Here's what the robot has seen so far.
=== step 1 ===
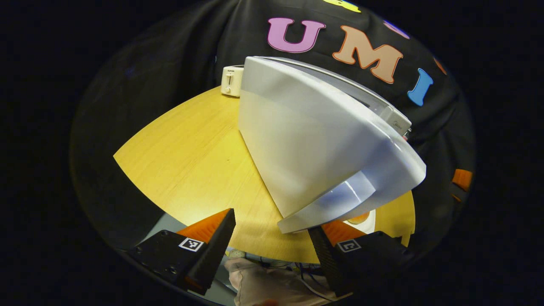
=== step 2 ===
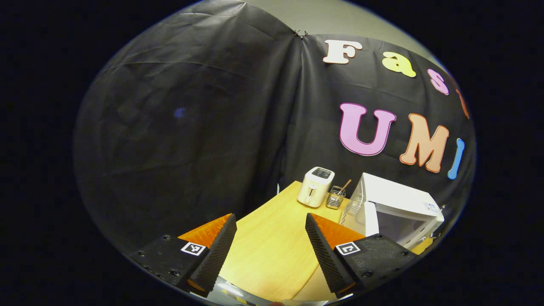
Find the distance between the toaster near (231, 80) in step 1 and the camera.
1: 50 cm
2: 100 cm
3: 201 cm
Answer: 1
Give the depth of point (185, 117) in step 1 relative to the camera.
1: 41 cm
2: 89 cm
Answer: 1
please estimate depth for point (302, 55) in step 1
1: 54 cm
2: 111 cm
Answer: 1
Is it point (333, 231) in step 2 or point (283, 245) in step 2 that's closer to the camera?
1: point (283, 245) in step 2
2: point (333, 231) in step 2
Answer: 2
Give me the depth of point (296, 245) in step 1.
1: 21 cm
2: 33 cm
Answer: 1
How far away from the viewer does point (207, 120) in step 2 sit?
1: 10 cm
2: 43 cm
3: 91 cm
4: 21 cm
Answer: 2
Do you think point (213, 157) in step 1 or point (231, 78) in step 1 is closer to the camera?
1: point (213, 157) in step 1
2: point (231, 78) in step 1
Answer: 1
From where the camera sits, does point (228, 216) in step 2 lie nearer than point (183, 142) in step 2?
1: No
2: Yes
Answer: 2
